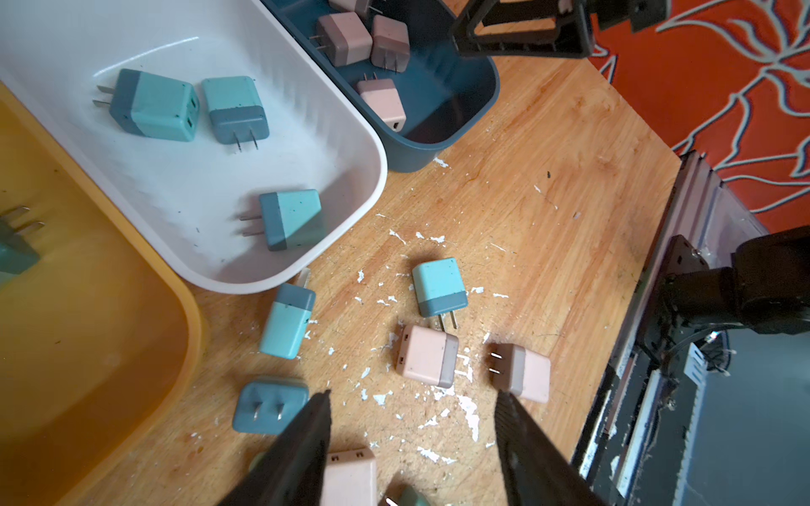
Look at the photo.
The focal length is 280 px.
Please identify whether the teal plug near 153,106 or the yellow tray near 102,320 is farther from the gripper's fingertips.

teal plug

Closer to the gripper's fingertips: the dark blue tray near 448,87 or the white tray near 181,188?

white tray

